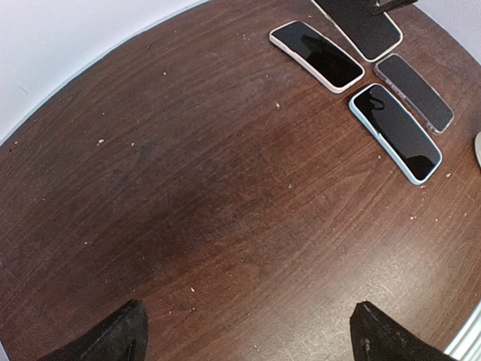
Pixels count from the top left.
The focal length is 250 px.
Wrist-cam up/down from the gripper's centerline toward the white phone case @ (x=274, y=40): up
forward reach from fingertips to the white phone case @ (x=274, y=40) (mm): 350
lateral correction for the white phone case @ (x=274, y=40) (mm; positive means right): 38
